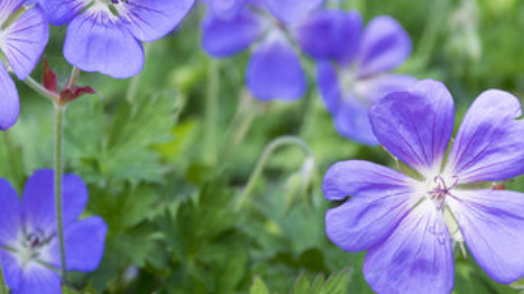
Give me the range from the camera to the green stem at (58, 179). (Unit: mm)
289 millimeters or so.
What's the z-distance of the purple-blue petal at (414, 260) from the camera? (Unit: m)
0.26 meters, roughly.
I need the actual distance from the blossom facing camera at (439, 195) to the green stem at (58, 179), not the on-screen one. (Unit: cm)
They're about 8 centimeters apart.
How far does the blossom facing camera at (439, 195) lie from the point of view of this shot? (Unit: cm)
Close to 27 centimeters.
